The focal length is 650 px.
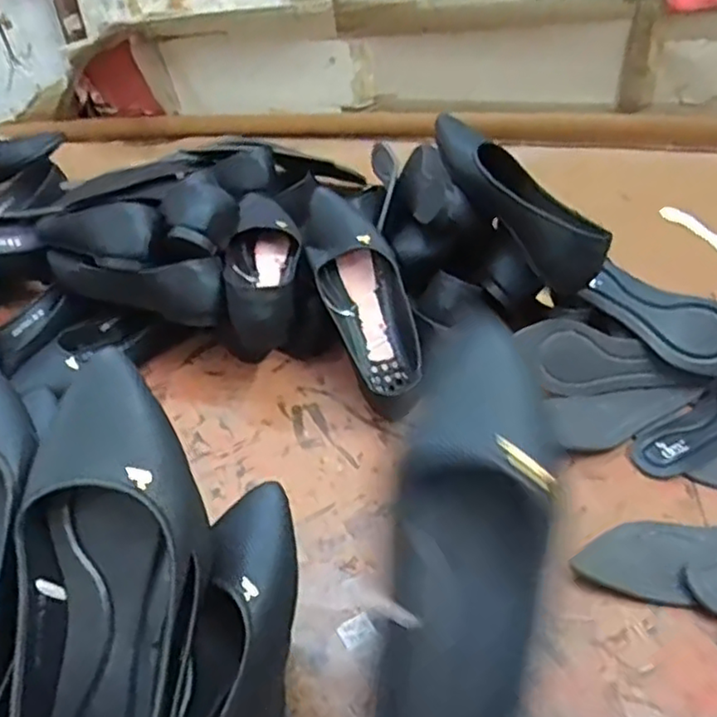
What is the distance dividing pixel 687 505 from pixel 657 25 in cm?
78.5

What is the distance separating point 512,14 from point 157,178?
639mm

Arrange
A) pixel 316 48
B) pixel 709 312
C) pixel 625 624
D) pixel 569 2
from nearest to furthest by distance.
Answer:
1. pixel 625 624
2. pixel 709 312
3. pixel 569 2
4. pixel 316 48

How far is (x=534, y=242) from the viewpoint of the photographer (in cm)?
68.9

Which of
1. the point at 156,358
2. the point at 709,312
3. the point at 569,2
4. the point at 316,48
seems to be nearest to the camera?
the point at 709,312

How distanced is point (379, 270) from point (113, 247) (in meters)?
0.285

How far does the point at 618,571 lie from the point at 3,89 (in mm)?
1401

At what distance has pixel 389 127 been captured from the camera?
1217 mm

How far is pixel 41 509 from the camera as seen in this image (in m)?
0.376

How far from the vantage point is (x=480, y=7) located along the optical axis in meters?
1.049

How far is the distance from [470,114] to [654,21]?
0.329 m

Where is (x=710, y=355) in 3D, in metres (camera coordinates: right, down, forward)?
(0.379, -0.003, 0.705)

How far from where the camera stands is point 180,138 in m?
1.279

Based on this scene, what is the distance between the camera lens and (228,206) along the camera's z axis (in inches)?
27.92

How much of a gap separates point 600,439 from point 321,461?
0.300m

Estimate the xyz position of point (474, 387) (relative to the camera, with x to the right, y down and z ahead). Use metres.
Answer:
(0.124, 0.032, 0.700)

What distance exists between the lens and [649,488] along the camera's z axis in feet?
2.091

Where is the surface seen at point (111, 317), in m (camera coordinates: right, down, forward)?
(-0.306, -0.051, 0.812)

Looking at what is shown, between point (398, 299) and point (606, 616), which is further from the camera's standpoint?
point (398, 299)

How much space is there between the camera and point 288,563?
435 millimetres

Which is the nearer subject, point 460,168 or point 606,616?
point 606,616

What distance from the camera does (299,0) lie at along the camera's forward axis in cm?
108.9
